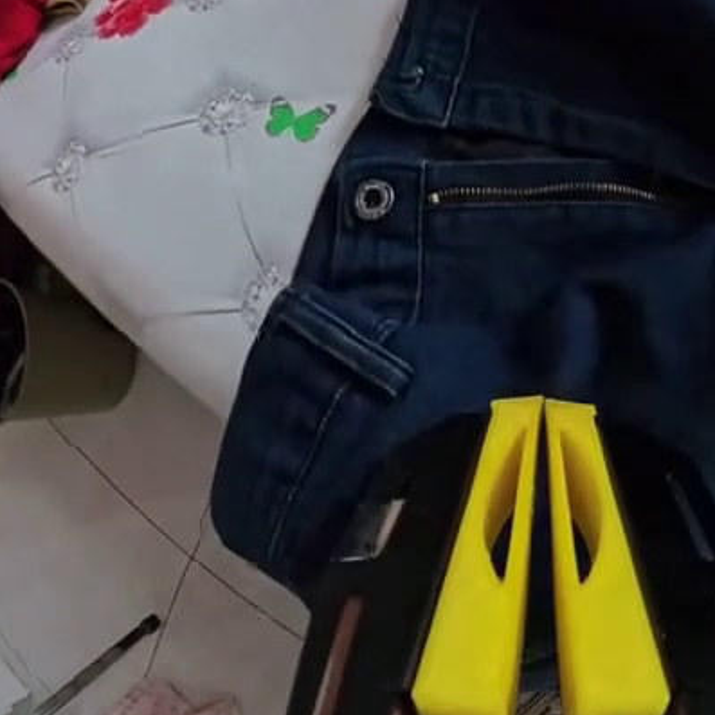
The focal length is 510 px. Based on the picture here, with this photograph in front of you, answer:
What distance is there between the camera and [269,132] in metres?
0.281

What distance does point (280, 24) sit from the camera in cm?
29.9

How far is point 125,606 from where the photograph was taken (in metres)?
1.239

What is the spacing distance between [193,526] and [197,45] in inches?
45.29

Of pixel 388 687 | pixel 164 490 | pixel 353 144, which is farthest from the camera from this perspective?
pixel 164 490

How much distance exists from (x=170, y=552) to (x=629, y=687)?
137.5cm

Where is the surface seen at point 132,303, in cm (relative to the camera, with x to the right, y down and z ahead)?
(-13.6, -3.3, 30.1)

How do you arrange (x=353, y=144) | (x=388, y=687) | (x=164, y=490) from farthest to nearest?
(x=164, y=490), (x=353, y=144), (x=388, y=687)

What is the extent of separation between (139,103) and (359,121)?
0.164 metres

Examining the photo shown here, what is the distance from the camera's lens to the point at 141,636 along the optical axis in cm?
114.7

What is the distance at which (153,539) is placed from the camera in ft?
4.126

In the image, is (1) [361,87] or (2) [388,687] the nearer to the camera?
(2) [388,687]

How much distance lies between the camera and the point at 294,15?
0.297 meters

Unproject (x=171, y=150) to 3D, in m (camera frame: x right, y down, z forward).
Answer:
(-0.118, -0.121, 0.297)

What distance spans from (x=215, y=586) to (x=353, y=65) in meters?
1.226

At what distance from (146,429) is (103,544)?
0.331 metres

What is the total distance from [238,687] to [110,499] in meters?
0.571

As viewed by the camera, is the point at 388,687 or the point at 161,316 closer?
the point at 388,687

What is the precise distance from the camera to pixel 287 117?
28.0cm

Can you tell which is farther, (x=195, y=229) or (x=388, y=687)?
(x=195, y=229)

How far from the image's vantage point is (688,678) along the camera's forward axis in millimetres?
49

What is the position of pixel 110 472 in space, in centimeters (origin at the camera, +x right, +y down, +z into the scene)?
(-67.3, 27.8, 130.3)

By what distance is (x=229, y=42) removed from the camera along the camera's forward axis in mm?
306
